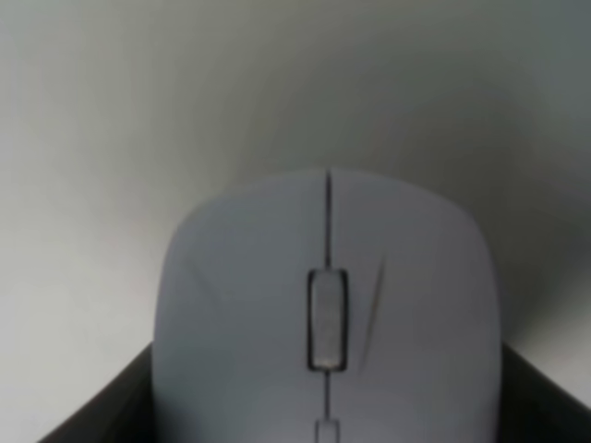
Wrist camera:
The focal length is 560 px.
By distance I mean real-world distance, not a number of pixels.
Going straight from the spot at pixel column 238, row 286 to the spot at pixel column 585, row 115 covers 71 millimetres.
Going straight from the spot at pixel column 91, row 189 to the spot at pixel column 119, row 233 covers 11 millimetres.
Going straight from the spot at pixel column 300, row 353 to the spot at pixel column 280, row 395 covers 7 millimetres.
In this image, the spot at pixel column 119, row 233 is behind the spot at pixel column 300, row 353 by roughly 31 millimetres.
